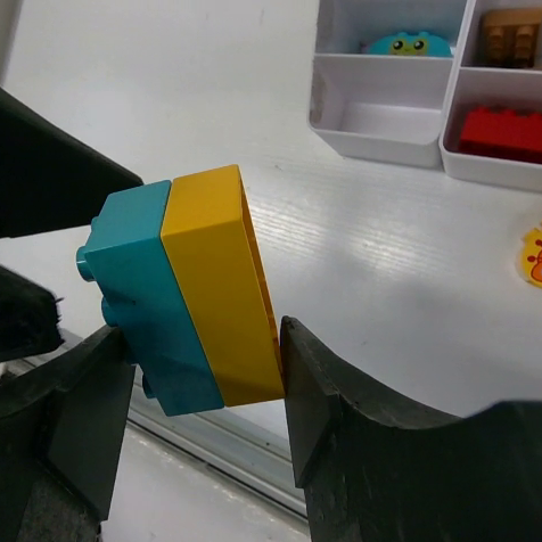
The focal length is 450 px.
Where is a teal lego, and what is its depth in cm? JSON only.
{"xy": [122, 256], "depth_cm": 10.7}
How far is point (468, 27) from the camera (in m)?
0.262
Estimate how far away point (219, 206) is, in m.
0.109
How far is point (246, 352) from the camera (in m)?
0.124
